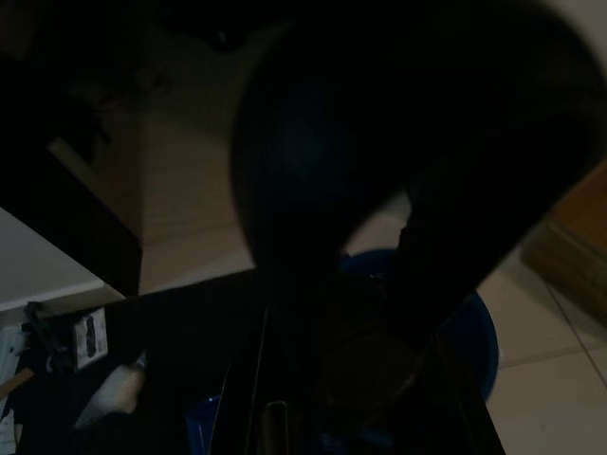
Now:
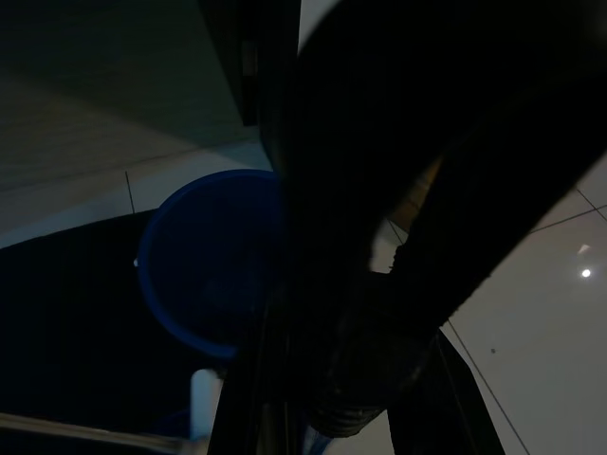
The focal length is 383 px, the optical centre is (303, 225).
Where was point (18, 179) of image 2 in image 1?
[206, 223]
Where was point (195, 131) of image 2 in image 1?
hidden
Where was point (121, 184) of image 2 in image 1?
hidden
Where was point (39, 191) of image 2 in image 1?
[220, 233]
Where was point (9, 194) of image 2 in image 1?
[200, 236]
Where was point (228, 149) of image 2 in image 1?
hidden
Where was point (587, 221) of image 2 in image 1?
out of view
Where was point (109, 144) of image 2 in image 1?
hidden
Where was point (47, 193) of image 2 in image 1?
[226, 236]
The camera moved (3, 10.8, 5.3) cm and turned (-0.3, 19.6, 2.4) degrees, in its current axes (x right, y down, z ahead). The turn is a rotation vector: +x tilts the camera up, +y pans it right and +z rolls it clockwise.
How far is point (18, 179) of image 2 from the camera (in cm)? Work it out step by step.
Match in image 1: (206, 223)
Lens distortion: small
With the camera's turn undone = (206, 223) rotated by (0.3, -19.6, -2.4) degrees = (46, 228)
Parallax in y = 228 - 179 = 49 px
Pixels from centre = 228 - 225 = 3 px
Depth = (focal length · move down - pixels from centre · move ahead) / parallax = (383 · 10.8 - 3 · 5.3) / 49 = (4136.4 - 15.9) / 49 = 4120.5 / 49 = 84.1 cm
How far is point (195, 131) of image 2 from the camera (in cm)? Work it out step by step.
Match in image 1: hidden, so can't triangulate
Depth ≈ 92.4 cm
